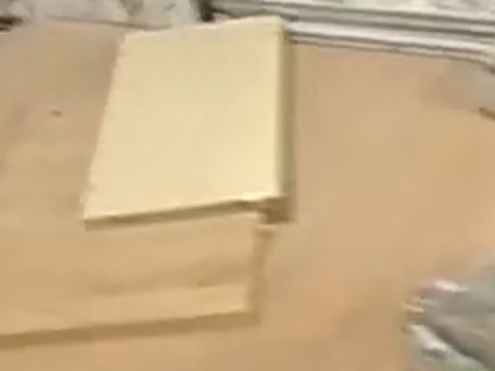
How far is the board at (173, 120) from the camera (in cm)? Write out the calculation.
Opposite edges: (96, 134), (288, 134)
True size ≈ 17.3 cm
Size in the image = 288 - 96 = 192 px
Focal length ≈ 1240 px
Distance from the camera = focal length × true size / size in the image = 1240 × 17.3 / 192 = 111.7 cm
